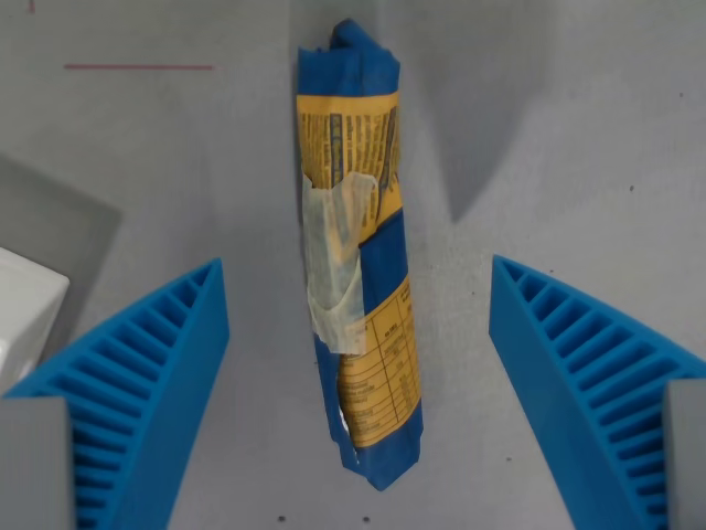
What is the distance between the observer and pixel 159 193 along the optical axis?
224 mm

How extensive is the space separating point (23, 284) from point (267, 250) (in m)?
0.080

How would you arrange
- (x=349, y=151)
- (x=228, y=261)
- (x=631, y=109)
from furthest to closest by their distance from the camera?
(x=228, y=261) > (x=631, y=109) > (x=349, y=151)

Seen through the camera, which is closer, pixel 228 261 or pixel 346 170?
pixel 346 170

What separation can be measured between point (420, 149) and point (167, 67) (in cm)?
8.3

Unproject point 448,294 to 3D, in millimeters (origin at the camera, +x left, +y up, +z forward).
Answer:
(-33, -8, 241)

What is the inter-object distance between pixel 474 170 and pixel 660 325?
0.309ft

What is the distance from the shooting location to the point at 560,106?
21.3 cm

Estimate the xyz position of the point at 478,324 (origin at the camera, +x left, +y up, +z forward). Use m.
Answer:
(-0.045, -0.019, 0.247)

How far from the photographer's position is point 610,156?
0.722 ft

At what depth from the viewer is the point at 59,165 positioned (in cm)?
21.9

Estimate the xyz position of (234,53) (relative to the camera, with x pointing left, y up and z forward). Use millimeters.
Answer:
(37, 67, 205)

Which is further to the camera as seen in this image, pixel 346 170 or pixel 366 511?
pixel 366 511

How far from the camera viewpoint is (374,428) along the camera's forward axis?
0.736 feet

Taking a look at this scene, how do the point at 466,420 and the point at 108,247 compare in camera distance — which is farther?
the point at 466,420

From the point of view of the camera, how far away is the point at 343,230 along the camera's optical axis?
7.64 inches

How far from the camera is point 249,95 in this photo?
0.210m

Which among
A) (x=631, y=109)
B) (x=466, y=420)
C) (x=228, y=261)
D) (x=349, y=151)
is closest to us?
(x=349, y=151)

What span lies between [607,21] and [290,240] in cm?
12.1

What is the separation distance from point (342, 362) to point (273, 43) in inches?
3.97

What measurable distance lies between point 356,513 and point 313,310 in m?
0.116

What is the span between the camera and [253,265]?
0.772 feet

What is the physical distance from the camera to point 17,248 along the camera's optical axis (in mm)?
231
